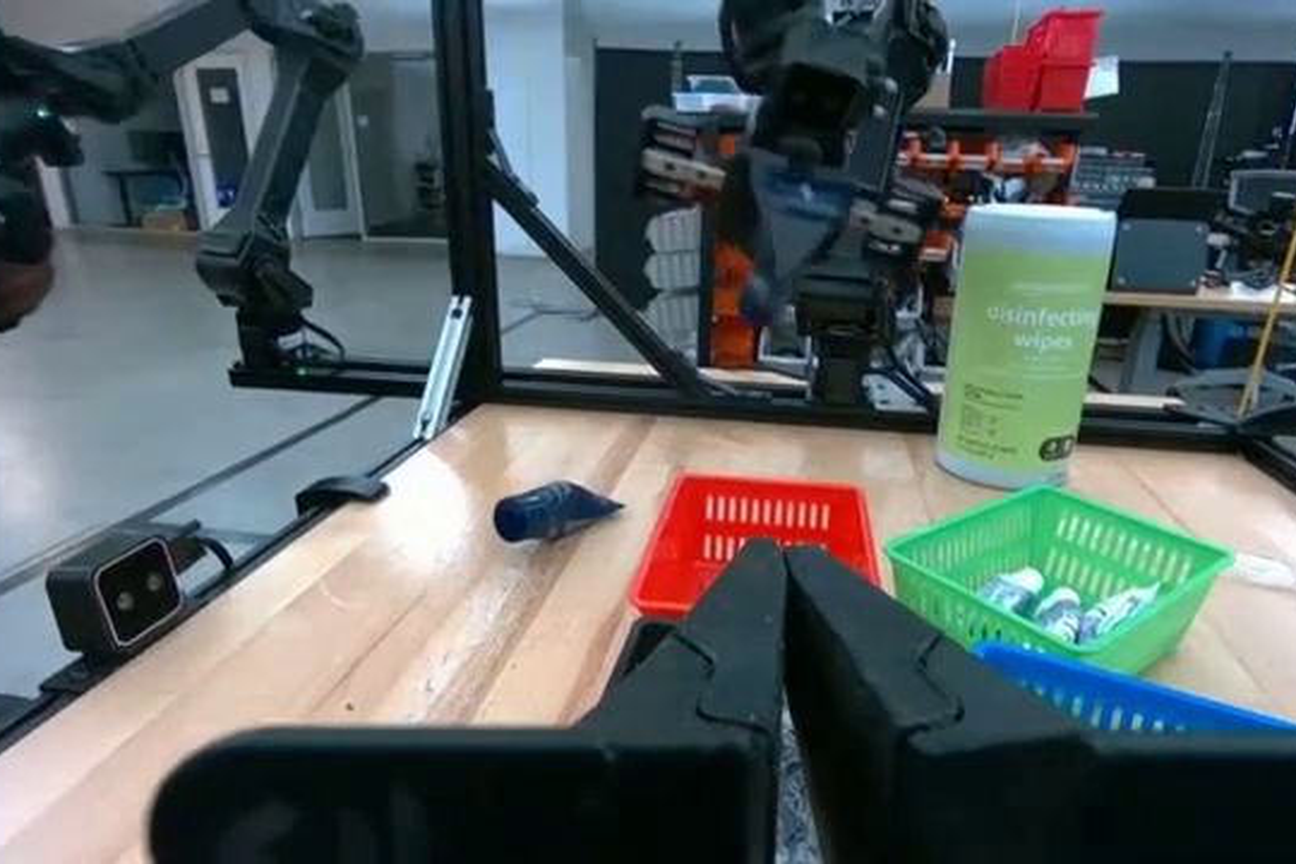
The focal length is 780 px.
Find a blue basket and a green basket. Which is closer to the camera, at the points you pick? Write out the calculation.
Blue basket: at (1119, 704), depth ≈ 29.6 cm
Green basket: at (1105, 553), depth ≈ 46.0 cm
Comparison: 29.6 < 46.0
Answer: blue basket
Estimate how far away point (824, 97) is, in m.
0.430
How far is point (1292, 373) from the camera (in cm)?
357.6
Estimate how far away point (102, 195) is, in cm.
467.7
